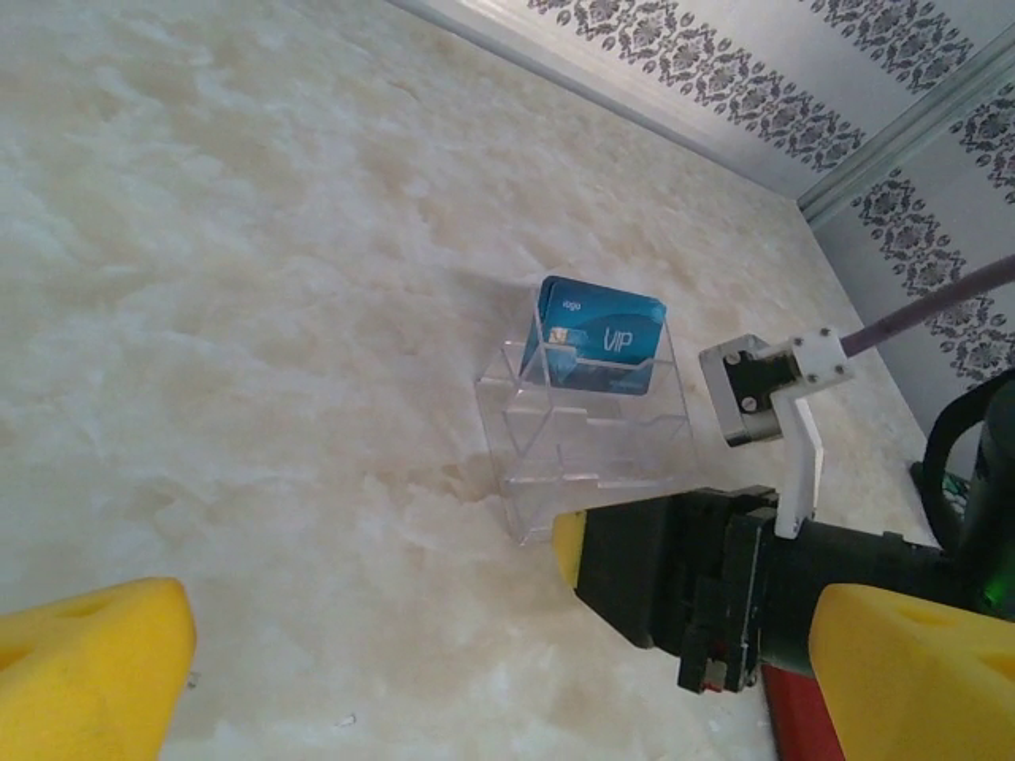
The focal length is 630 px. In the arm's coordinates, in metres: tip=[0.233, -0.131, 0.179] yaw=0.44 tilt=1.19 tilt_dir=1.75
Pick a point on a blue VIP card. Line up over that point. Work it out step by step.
Blue VIP card: pixel (600, 332)
Spot straight below the gripper: (225, 743)
Gap right in the image ≈ 0.133 m
Gap up in the image ≈ 0.205 m
Image right, in the arm's axes = (cos(yaw), sin(yaw)) = (cos(0.44), sin(0.44)) = (0.905, 0.426)
Image up, in the arm's axes = (-sin(yaw), cos(yaw)) = (-0.426, 0.905)
Move = gap right * image right + gap up * image up = 0.133 * (0.905, 0.426) + 0.205 * (-0.426, 0.905) = (0.033, 0.242) m
Goal = tip + move = (0.233, -0.131) + (0.033, 0.242) = (0.266, 0.111) m
Distance to move = sqrt(0.033^2 + 0.242^2) = 0.244 m
Lined up before moving (within 0.02 m)? 0.244 >= 0.02, so no
